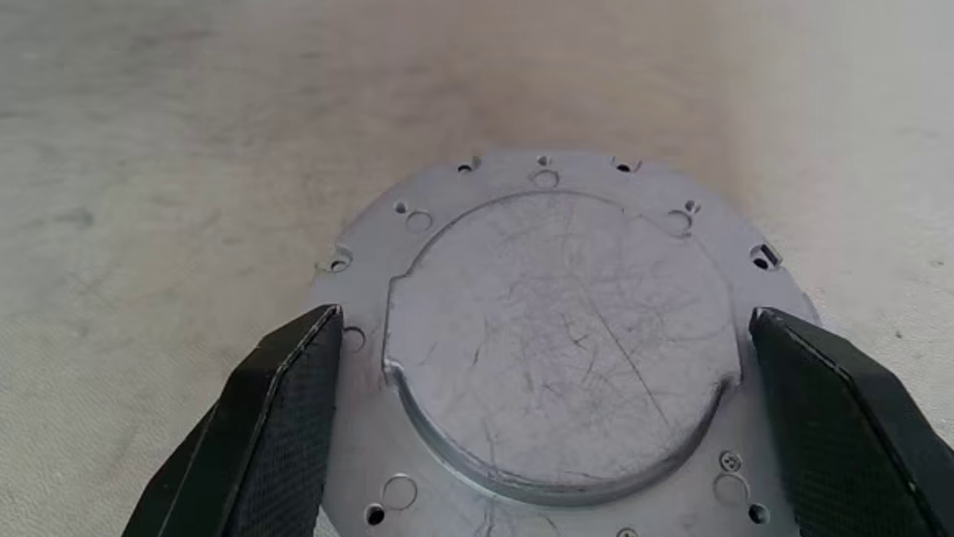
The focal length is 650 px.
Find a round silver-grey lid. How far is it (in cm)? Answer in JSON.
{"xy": [552, 447], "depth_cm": 8.9}
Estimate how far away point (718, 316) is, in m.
0.102
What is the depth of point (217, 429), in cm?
7.1
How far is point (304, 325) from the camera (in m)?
0.096
